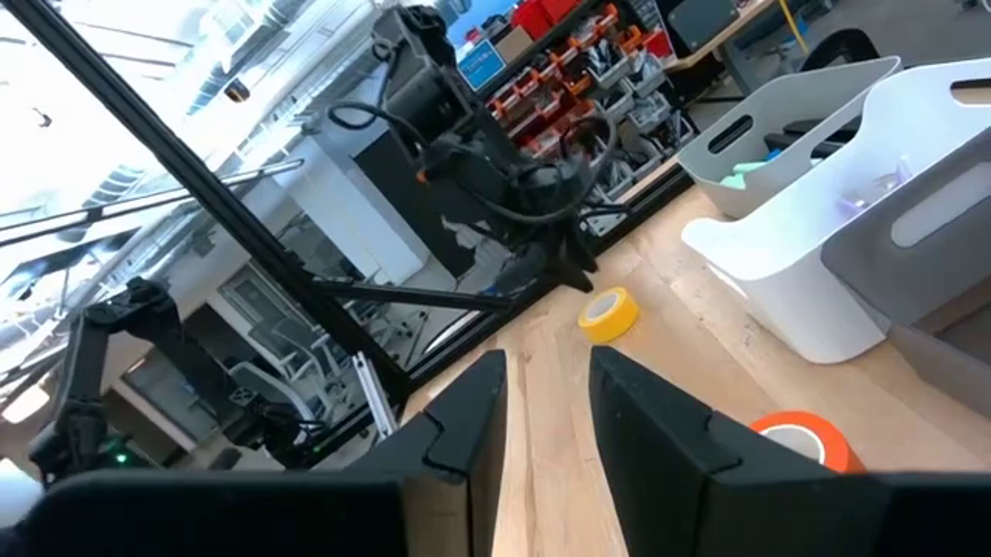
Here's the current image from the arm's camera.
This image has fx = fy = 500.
Question: Which half, bottom or top, does the orange tape occupy after the frame is given a three-quarter turn anticlockwise?
Answer: Bottom.

Question: After a vertical cut through the gripper's center, which piece, left or right, should I keep to hold on to the orange tape?
Answer: Right.

